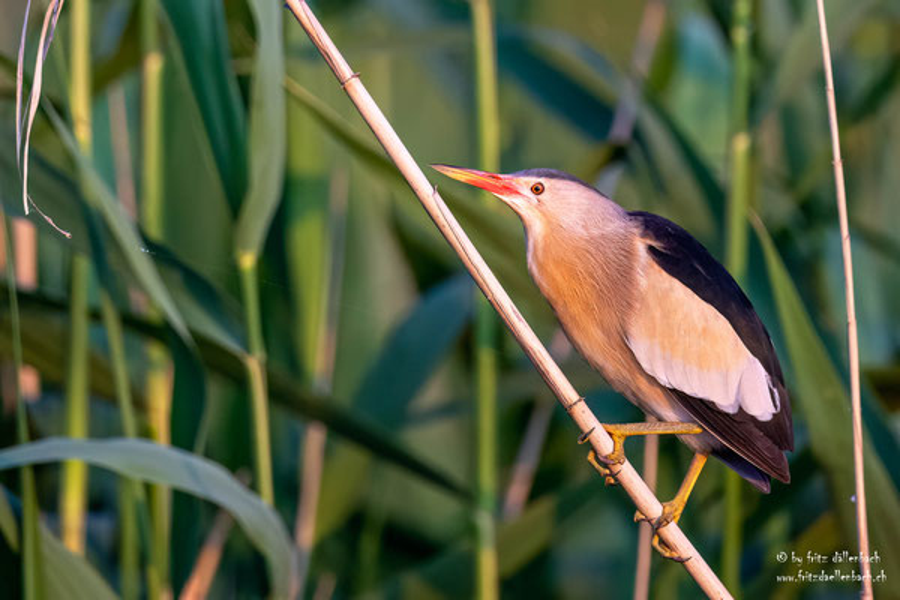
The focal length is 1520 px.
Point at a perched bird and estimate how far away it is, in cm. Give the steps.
Position in the image: (654, 327)
Edge pixels: (522, 171), (783, 480)
Size in pixels = sqrt((783 - 522)^2 + (480 - 171)^2) = 404 px
Actual size ≈ 22.0 cm
Depth = focal length * actual size / size in pixels = 1520 * 22.0 / 404 = 82.8 cm
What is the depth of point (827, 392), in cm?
109.1
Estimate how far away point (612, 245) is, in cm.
80.8
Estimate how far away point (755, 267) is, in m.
1.125
